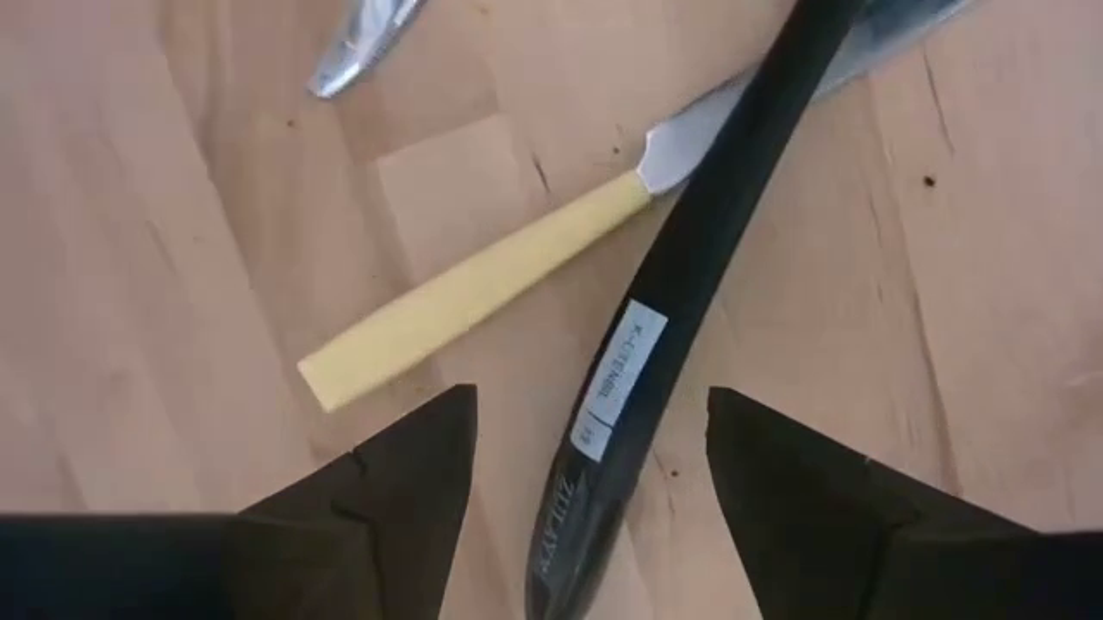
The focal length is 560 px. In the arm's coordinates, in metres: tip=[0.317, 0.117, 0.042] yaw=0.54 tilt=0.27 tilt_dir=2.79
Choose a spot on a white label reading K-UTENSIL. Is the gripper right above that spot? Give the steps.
White label reading K-UTENSIL: pixel (641, 326)
Going straight down, the gripper lands at: (608, 373)
Gap right in the image ≈ 0.007 m
Gap up in the image ≈ 0.012 m
Image right, in the arm's axes = (cos(yaw), sin(yaw)) = (cos(0.54), sin(0.54)) = (0.858, 0.514)
Image up, in the arm's axes = (-sin(yaw), cos(yaw)) = (-0.514, 0.858)
Move = gap right × image right + gap up × image up = 0.007 × (0.858, 0.514) + 0.012 × (-0.514, 0.858) = (0.000, 0.014) m
Goal = tip + move = (0.317, 0.117) + (0.000, 0.014) = (0.317, 0.131) m
Length of the move = √(0.000² + 0.014²) = 0.014 m
Lined up (within 0.02 m)? 0.014 < 0.02, so yes
